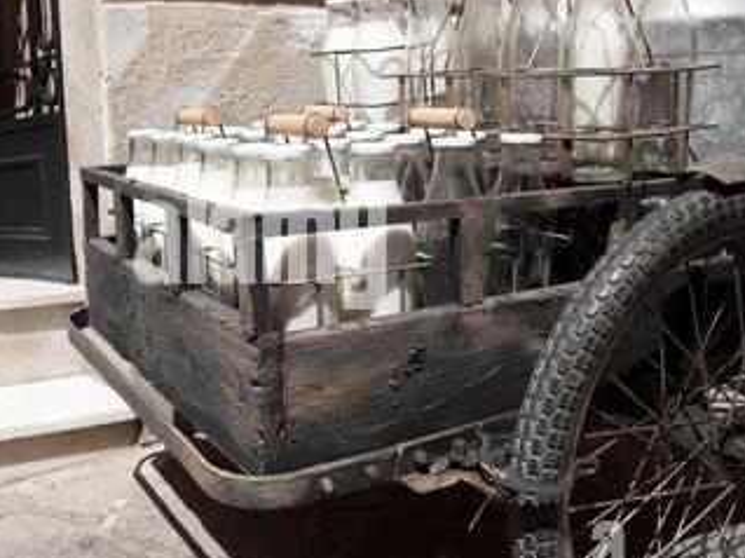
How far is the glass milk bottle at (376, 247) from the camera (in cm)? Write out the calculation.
Edges: (370, 141), (378, 317)
Real size: about 25.8 cm
Size in pixels = sqrt((378 - 370)^2 + (317 - 141)^2) = 176 px
Focal length: about 1000 px
Depth = focal length * real size / size in pixels = 1000 * 25.8 / 176 = 146.6 cm
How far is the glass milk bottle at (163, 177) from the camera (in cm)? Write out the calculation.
Edges: (164, 131), (149, 262)
Real size: about 24.2 cm
Size in pixels = sqrt((164 - 149)^2 + (262 - 131)^2) = 132 px
Depth = focal length * real size / size in pixels = 1000 * 24.2 / 132 = 183.3 cm
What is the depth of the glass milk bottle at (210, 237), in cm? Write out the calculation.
Edges: (215, 138), (213, 294)
Real size: about 24.6 cm
Size in pixels = sqrt((215 - 213)^2 + (294 - 138)^2) = 156 px
Depth = focal length * real size / size in pixels = 1000 * 24.6 / 156 = 157.7 cm
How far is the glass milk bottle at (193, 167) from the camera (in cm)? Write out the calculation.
Edges: (197, 132), (179, 191)
Real size: about 10.6 cm
Size in pixels = sqrt((197 - 179)^2 + (191 - 132)^2) = 62 px
Depth = focal length * real size / size in pixels = 1000 * 10.6 / 62 = 171.0 cm
